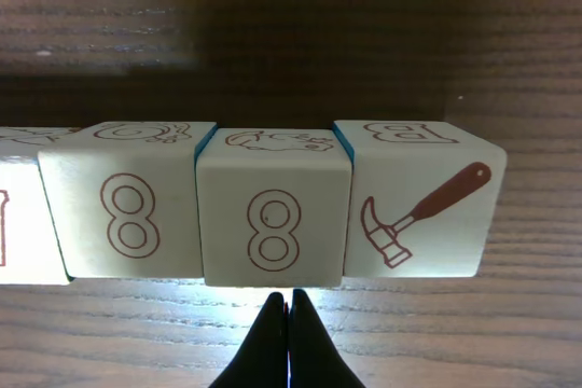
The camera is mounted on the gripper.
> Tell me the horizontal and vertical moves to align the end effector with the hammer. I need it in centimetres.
2.9 cm to the right and 3.9 cm up, roughly.
